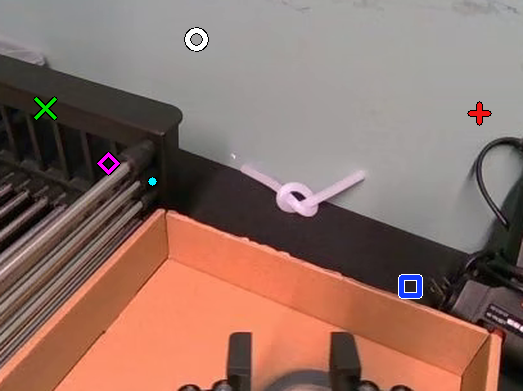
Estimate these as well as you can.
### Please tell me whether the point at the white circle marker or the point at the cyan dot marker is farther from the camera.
the point at the white circle marker

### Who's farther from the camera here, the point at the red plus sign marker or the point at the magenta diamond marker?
the point at the magenta diamond marker

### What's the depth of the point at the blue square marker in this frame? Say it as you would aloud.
thirty-two centimetres

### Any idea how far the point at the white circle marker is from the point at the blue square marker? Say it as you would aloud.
twenty-three centimetres

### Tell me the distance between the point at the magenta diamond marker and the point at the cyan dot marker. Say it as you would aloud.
six centimetres

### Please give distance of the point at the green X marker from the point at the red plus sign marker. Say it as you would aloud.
twenty-six centimetres

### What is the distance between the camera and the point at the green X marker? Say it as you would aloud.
thirty-two centimetres

